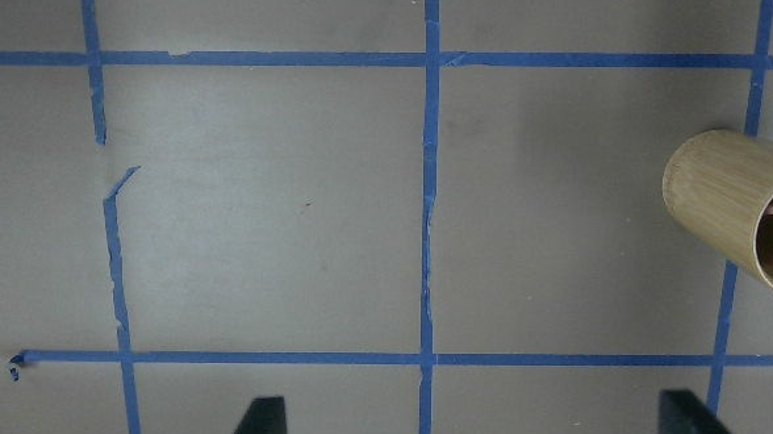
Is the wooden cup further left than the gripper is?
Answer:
No
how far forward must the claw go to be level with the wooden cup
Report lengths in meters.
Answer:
Around 0.221 metres
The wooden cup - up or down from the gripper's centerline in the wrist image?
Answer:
Up
